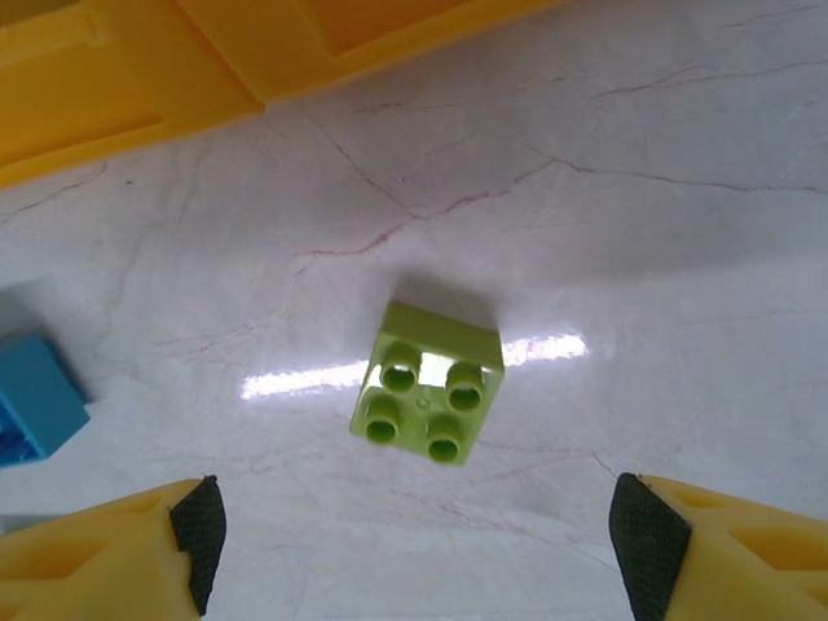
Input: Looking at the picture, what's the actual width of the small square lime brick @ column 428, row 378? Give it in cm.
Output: About 3.1 centimeters
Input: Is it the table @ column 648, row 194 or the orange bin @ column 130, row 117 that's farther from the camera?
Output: The table
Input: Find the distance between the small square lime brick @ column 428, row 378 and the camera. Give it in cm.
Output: About 12.1 centimeters
